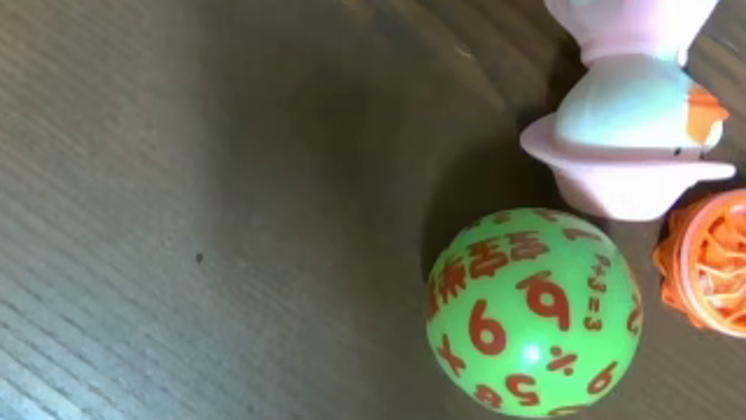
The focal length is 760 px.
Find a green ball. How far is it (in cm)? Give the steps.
Position in the image: (530, 295)
Endpoints: (427, 312), (642, 312)
Apparent size = 642 − 427 = 215 px
Physical size ≈ 6.2 cm
Distance = focal length × physical size / apparent size = 760 × 6.2 / 215 = 21.9 cm
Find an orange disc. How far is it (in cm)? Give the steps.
Position in the image: (737, 250)
Endpoints: (735, 192), (735, 334)
Apparent size = 334 − 192 = 142 px
Physical size ≈ 5.0 cm
Distance = focal length × physical size / apparent size = 760 × 5.0 / 142 = 26.8 cm
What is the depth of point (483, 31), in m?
0.275
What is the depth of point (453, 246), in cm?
23.9
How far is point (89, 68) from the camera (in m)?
0.258
